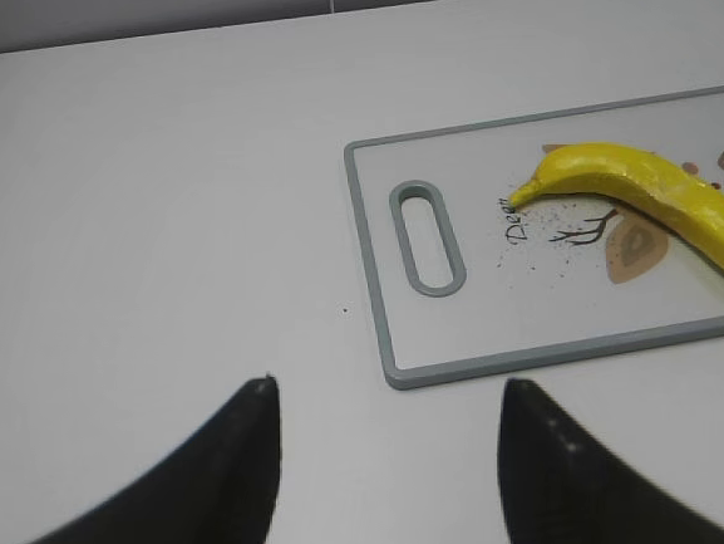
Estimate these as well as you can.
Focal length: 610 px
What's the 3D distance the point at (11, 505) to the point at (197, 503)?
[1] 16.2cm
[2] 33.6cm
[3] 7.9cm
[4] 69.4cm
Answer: 2
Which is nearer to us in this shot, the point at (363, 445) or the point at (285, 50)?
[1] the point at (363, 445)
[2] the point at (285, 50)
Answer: 1
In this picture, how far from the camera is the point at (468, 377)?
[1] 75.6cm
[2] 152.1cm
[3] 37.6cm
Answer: 3
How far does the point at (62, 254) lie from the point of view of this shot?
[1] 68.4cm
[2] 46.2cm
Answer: 2
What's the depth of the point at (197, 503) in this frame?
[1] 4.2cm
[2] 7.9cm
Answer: 2
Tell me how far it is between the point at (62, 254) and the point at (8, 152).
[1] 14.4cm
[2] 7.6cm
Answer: 1
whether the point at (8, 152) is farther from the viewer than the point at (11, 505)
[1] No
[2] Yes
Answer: 2
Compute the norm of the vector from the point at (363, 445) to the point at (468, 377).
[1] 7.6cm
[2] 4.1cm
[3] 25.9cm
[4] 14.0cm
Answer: 1
